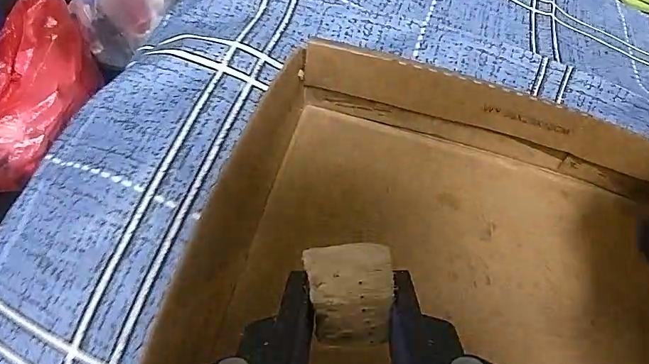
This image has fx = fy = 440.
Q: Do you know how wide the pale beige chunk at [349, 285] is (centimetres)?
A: Maybe 2 centimetres.
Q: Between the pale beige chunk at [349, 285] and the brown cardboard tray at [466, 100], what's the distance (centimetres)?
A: ~11 centimetres
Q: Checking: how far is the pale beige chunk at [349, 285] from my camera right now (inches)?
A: Roughly 4 inches.
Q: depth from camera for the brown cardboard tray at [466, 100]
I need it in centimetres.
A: Depth: 18 centimetres.
